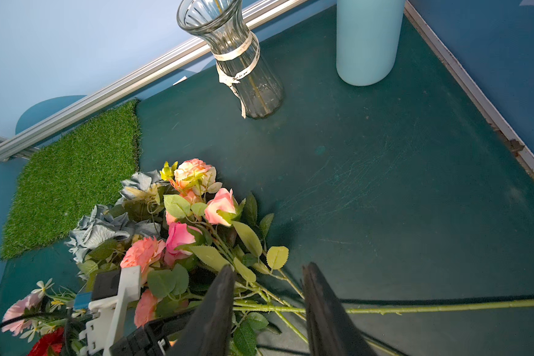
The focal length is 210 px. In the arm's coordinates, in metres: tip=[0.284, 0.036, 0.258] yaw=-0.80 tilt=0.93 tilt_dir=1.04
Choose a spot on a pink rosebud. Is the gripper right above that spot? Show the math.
Pink rosebud: at (223, 202)
Spot straight below the gripper: (323, 268)
Gap right in the image ~ -0.154 m
Gap up in the image ~ 0.095 m
Image right, in the arm's axes = (cos(yaw), sin(yaw)) = (cos(-0.80), sin(-0.80)) = (0.697, -0.717)
Image up, in the arm's axes = (-sin(yaw), cos(yaw)) = (0.717, 0.697)
Move = gap right * image right + gap up * image up = -0.154 * (0.697, -0.717) + 0.095 * (0.717, 0.697) = (-0.039, 0.177) m
Target = tip + move = (0.284, 0.036) + (-0.039, 0.177) = (0.245, 0.213) m
Length of the move = sqrt((-0.039)**2 + 0.177**2) = 0.181 m
Lined up (within 0.02 m)? 0.181 >= 0.02, so no
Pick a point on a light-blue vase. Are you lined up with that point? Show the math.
Light-blue vase: at (369, 9)
Spot straight below the gripper: (323, 268)
Gap right in the image ~ 0.103 m
Gap up in the image ~ 0.286 m
Image right, in the arm's axes = (cos(yaw), sin(yaw)) = (cos(-0.80), sin(-0.80)) = (0.697, -0.717)
Image up, in the arm's axes = (-sin(yaw), cos(yaw)) = (0.717, 0.697)
Move = gap right * image right + gap up * image up = 0.103 * (0.697, -0.717) + 0.286 * (0.717, 0.697) = (0.277, 0.125) m
Target = tip + move = (0.284, 0.036) + (0.277, 0.125) = (0.561, 0.161) m
Length of the move = sqrt(0.277**2 + 0.125**2) = 0.304 m
Lined up (within 0.02 m)? 0.304 >= 0.02, so no
